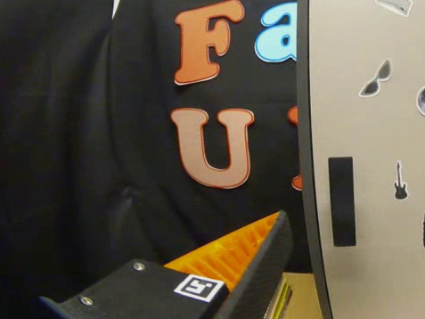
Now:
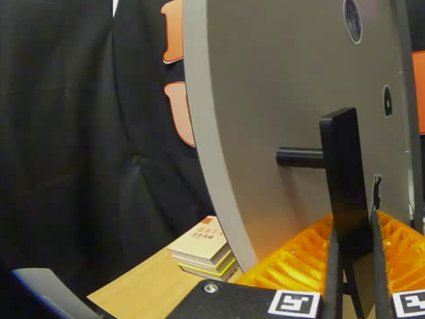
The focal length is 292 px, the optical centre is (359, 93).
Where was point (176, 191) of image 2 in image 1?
[174, 229]
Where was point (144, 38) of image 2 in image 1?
[149, 50]
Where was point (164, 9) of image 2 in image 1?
[180, 18]
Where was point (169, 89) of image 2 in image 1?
[179, 115]
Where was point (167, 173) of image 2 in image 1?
[165, 202]
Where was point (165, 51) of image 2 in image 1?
[177, 69]
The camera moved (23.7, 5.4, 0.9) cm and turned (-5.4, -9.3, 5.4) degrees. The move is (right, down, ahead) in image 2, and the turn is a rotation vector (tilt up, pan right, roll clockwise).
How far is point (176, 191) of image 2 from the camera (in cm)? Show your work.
Same point in image 1: (174, 229)
Lens distortion: too large to triangulate
Estimated depth ~ 88.5 cm
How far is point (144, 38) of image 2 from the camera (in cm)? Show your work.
Same point in image 1: (149, 50)
Lens distortion: too large to triangulate
Estimated depth ~ 90.3 cm
